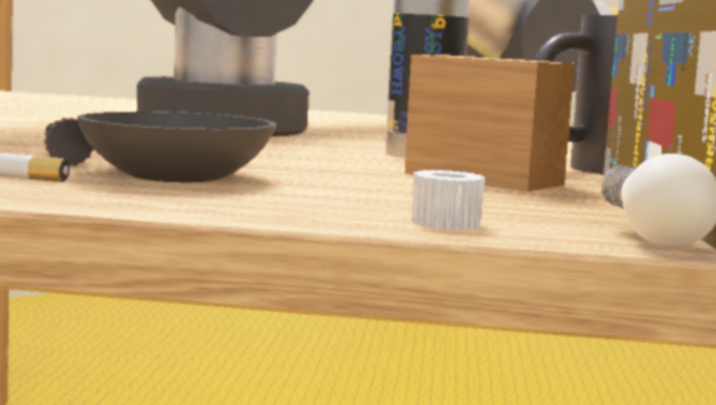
Which of the bottle at (426,14) or the battery at (21,166) is the shorter distance from the camera?
the battery
which one is more distant the gear at (448,199) or the surface at (306,399)
the surface at (306,399)
Does the surface at (426,189) lie beyond 700 millimetres of the camera? (yes/no)
no
200 millimetres: is the bowl at (175,144) farther than that from the camera? (yes/no)
yes
